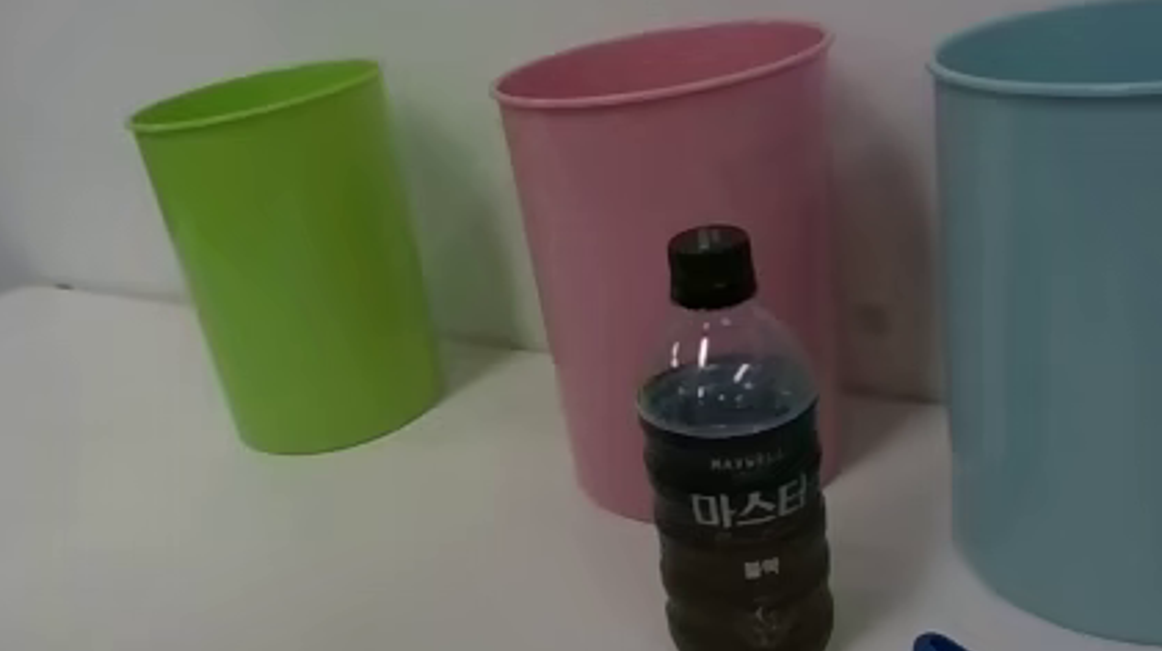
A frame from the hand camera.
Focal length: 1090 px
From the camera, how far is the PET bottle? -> That's 399 mm.
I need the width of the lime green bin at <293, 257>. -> I'd put it at 148 mm.
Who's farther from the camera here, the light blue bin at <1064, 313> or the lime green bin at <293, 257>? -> It would be the lime green bin.
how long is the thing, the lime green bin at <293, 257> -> Estimated 271 mm.
